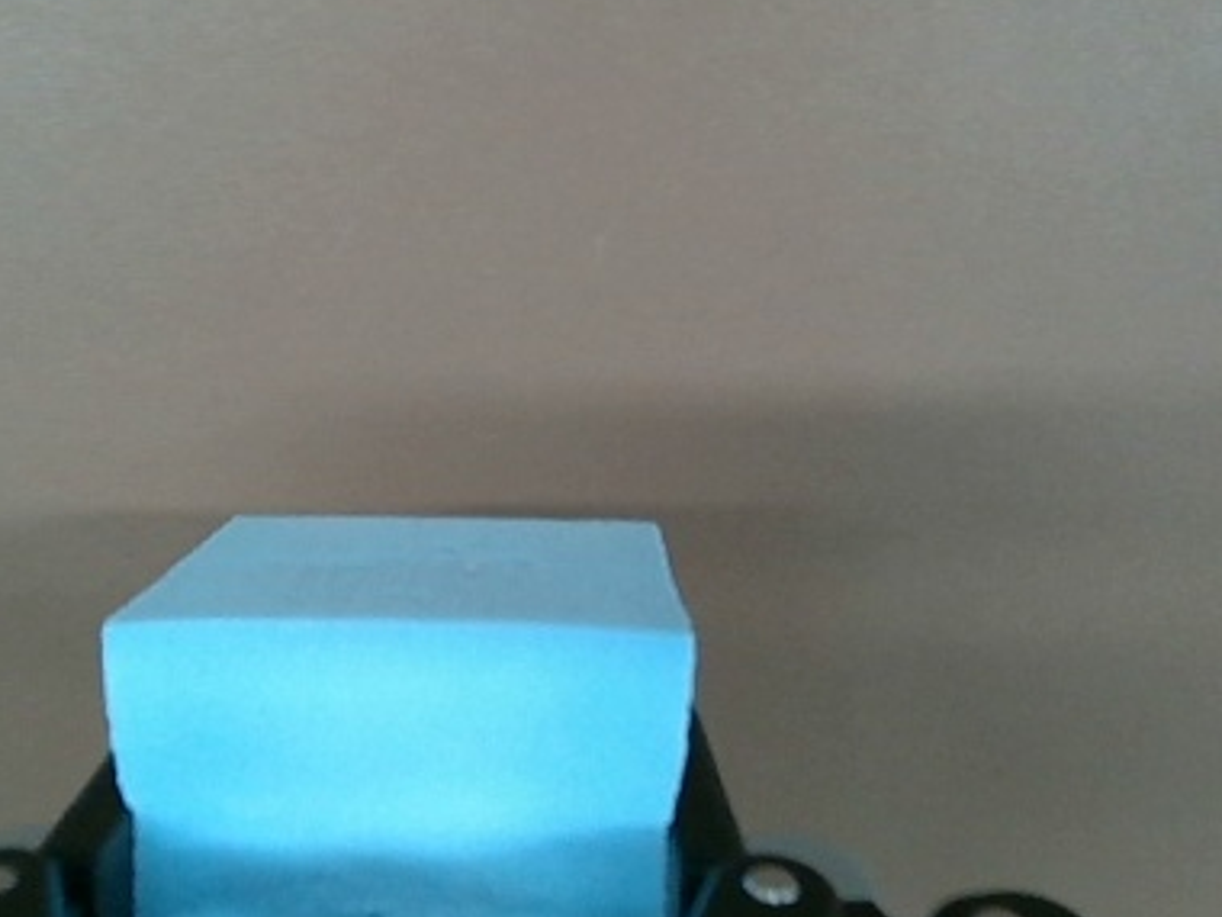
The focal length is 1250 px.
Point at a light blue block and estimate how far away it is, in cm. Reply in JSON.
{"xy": [397, 735], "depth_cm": 13.5}
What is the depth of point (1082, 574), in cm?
25.6
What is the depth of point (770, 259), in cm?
24.6
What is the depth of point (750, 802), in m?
0.254
